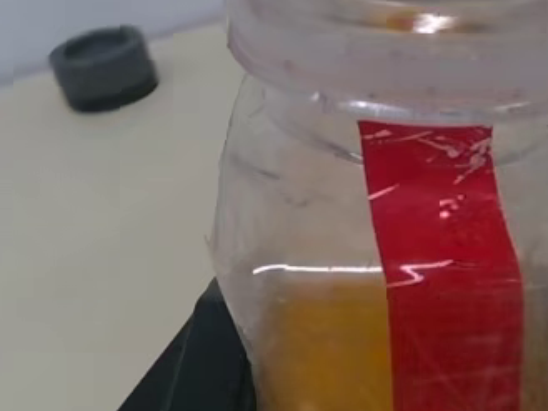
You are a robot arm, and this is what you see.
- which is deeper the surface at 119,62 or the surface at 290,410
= surface at 119,62
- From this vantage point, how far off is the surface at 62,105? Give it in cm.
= 47
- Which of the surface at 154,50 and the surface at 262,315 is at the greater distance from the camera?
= surface at 154,50
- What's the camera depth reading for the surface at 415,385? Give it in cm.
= 6
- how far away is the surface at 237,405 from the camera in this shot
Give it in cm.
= 6
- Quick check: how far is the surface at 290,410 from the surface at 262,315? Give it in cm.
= 1
